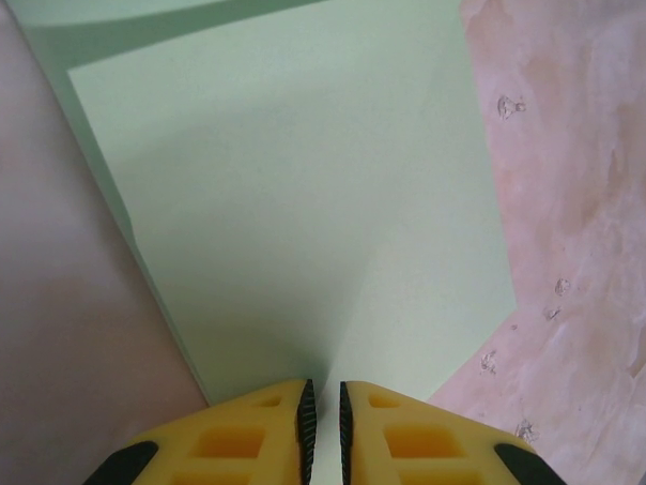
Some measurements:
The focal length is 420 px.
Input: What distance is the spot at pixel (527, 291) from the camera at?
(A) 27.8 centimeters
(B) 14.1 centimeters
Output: B
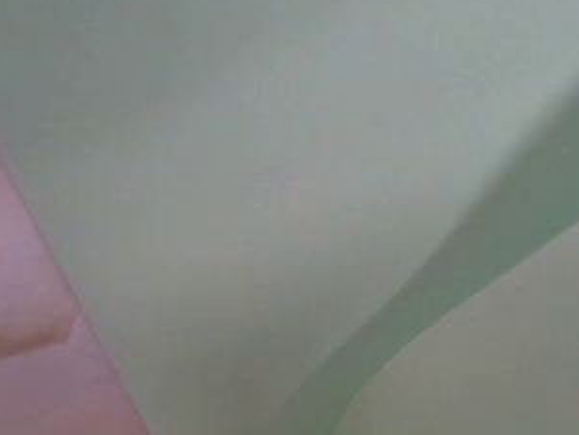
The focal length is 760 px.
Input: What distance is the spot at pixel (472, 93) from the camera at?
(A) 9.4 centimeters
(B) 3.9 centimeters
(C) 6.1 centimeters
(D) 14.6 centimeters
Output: A
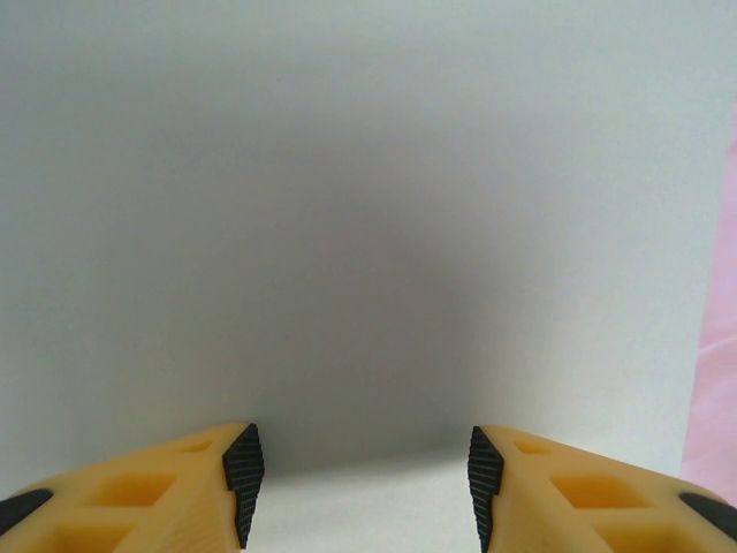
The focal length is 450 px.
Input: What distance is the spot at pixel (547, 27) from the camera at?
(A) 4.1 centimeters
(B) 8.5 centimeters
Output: B
